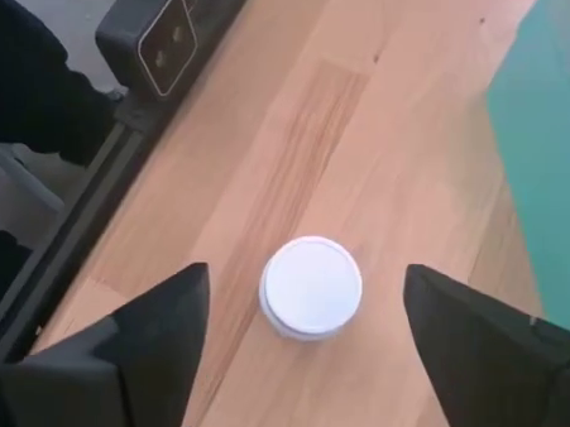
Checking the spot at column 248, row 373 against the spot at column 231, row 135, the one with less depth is the spot at column 248, row 373.
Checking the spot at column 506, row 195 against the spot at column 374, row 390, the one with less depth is the spot at column 374, row 390.
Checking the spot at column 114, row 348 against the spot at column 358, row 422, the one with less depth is the spot at column 114, row 348.
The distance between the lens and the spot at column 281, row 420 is 19.8 cm.
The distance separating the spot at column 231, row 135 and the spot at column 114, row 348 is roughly 19.7 cm.
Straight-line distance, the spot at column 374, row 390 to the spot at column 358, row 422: 1.7 cm.
